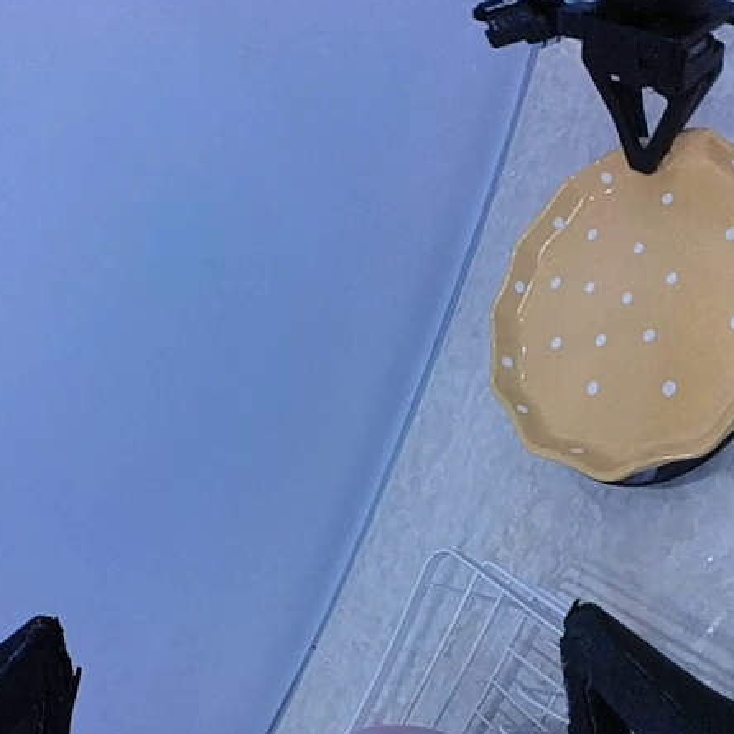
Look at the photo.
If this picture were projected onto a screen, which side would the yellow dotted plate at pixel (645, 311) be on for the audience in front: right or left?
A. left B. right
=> B. right
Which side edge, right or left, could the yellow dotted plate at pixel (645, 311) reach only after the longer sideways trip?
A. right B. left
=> B. left
